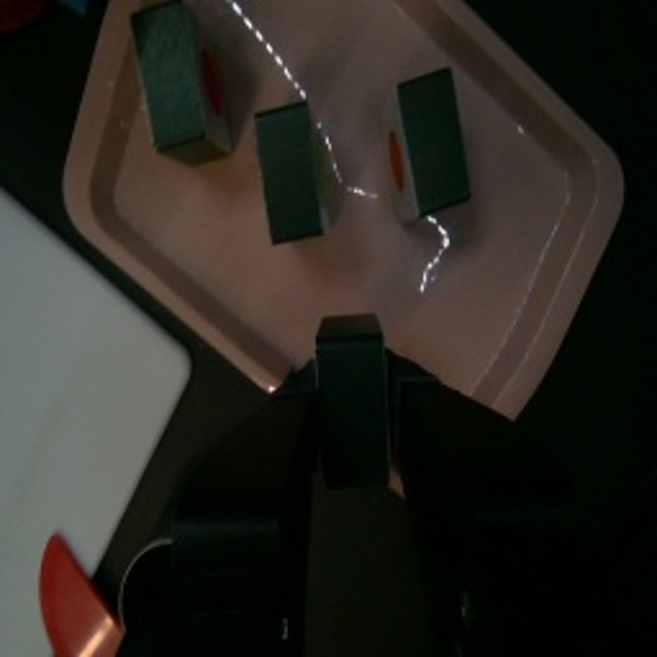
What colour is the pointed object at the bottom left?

Red

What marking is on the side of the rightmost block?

It has a reddish-orange rounded spot on its side.

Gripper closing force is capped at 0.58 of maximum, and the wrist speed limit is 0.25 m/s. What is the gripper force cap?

0.58 of maximum

The point at x=347, y=80 from the pink tray at x=553, y=180, distance? A rough figure will do. Spell it out.

ten centimetres

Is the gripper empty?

No, it is holding a block.

How far is the point at x=26, y=622 beyond the point at x=296, y=622 as seen from the camera? A rough figure will do. Spell it out.

eleven centimetres

